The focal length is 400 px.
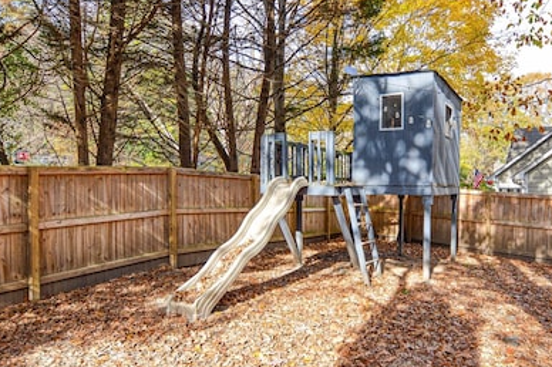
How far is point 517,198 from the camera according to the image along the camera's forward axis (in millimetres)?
9220

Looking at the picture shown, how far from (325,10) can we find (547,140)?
9395 mm

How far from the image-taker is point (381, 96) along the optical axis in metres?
7.76

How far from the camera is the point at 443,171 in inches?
317

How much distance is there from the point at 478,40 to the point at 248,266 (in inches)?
399

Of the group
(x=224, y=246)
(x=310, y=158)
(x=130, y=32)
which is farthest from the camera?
(x=130, y=32)

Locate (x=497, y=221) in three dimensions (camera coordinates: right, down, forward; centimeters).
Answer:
(572, 97, 959)

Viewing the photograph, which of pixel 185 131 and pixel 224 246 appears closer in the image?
pixel 224 246

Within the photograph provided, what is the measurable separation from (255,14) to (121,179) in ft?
22.7

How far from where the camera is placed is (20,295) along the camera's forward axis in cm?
593

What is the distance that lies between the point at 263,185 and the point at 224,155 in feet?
15.7

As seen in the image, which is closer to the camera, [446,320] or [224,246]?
[446,320]

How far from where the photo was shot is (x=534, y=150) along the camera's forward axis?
541 inches

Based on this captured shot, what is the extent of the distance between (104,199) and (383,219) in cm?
814

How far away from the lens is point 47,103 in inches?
722

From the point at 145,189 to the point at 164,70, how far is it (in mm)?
4107

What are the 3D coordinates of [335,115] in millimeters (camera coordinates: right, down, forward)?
(2005, -2221, 13164)

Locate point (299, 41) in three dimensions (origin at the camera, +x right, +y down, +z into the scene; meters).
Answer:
(0.84, -4.55, 13.13)

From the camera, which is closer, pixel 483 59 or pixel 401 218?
pixel 401 218

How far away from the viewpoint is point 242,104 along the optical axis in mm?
17506

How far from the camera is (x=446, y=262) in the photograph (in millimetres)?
8636

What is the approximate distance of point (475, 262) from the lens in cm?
870

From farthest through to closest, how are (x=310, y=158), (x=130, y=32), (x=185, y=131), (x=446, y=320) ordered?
(x=185, y=131) > (x=130, y=32) > (x=310, y=158) > (x=446, y=320)
